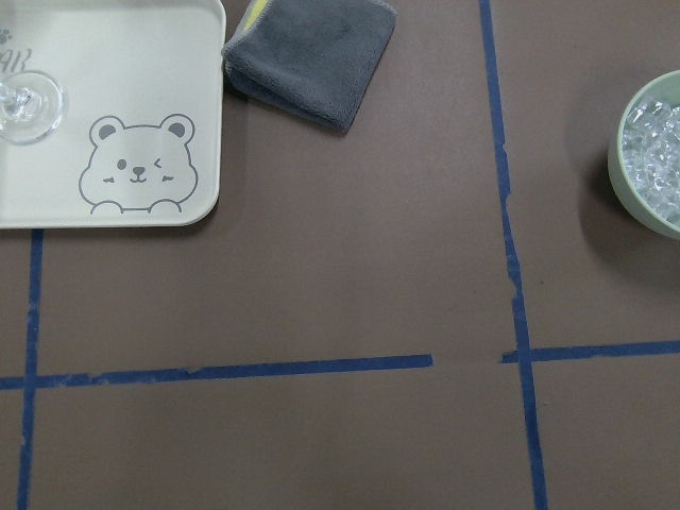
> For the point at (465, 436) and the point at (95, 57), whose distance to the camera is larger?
the point at (95, 57)
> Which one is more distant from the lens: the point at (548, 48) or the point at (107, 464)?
the point at (548, 48)
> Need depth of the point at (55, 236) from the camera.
16.5 inches
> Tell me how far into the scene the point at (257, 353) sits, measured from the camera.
15.5 inches
